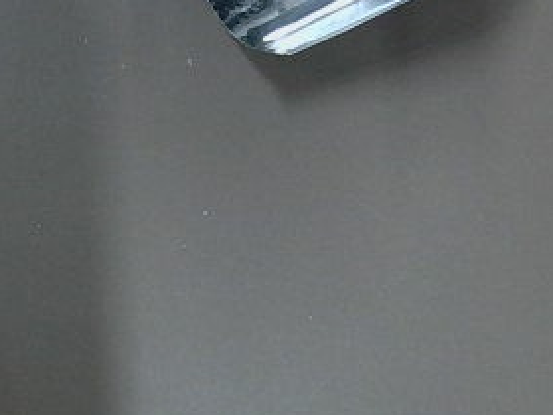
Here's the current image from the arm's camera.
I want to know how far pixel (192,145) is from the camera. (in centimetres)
38.3

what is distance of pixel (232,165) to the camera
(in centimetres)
38.3

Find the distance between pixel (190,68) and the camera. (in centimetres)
38.2

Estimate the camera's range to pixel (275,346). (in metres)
0.386

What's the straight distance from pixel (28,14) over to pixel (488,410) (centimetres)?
25.5

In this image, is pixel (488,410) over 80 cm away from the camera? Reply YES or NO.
NO

